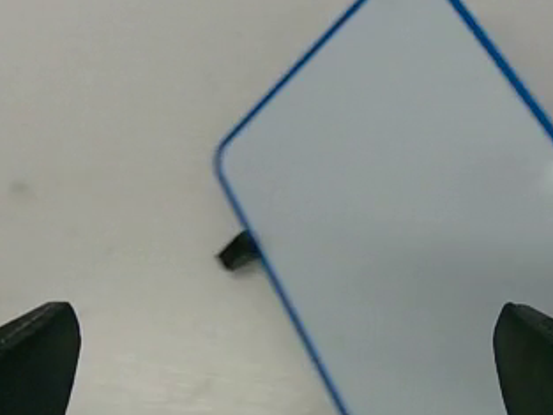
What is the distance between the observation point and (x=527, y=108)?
37.7 cm

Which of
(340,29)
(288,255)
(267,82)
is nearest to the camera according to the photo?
(340,29)

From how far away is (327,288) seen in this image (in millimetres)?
476

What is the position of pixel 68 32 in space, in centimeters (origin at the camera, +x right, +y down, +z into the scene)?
(-18.2, -15.3, 61.1)

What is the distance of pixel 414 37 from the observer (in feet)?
1.381

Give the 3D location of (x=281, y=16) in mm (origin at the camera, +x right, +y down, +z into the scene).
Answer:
(5, -163, 597)

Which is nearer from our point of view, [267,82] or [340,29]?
[340,29]

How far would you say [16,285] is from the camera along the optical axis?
1.735 ft

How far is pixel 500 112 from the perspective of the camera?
387mm

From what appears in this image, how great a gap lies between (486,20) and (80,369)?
425 millimetres

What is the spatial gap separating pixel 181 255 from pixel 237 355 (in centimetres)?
8.8

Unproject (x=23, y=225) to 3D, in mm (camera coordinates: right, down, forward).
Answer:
(-198, 14, 547)

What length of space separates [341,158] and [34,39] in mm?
318

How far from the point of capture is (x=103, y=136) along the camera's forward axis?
0.569 meters

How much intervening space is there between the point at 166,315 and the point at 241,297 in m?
0.056

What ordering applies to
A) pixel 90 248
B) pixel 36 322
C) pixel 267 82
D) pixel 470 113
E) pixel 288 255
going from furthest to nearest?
pixel 267 82
pixel 90 248
pixel 288 255
pixel 470 113
pixel 36 322

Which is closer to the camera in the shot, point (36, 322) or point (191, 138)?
point (36, 322)

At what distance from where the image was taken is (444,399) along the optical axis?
16.38 inches

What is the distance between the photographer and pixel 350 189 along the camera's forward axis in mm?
457

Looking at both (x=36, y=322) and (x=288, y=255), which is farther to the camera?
(x=288, y=255)

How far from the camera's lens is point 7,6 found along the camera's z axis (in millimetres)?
628

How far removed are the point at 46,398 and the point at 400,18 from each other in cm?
35.2

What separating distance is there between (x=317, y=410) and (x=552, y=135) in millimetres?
239
